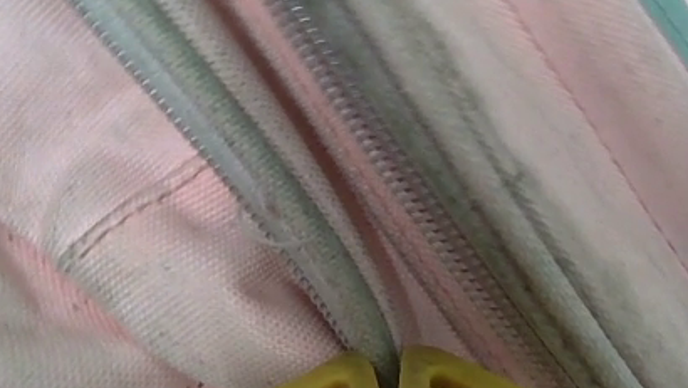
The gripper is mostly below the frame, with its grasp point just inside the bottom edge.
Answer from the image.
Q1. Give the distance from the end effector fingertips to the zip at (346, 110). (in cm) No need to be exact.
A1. about 4 cm

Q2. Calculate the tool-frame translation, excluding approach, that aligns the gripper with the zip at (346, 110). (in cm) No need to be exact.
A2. left by 1 cm, up by 4 cm

